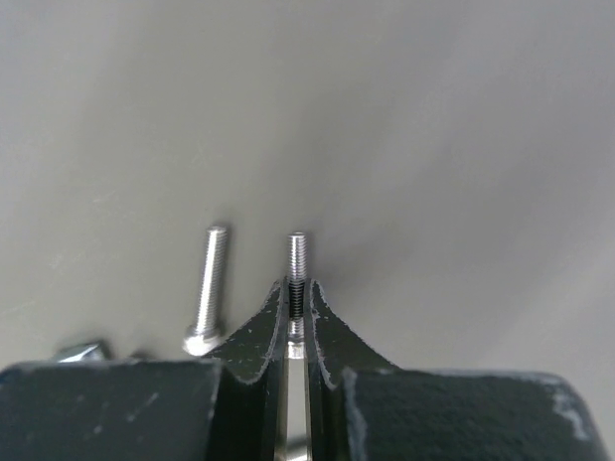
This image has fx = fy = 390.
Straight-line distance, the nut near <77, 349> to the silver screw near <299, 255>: 0.093 meters.
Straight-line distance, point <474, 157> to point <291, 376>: 0.107 meters.
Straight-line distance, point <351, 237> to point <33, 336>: 0.126 meters.
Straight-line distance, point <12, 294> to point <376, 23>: 0.159 meters.
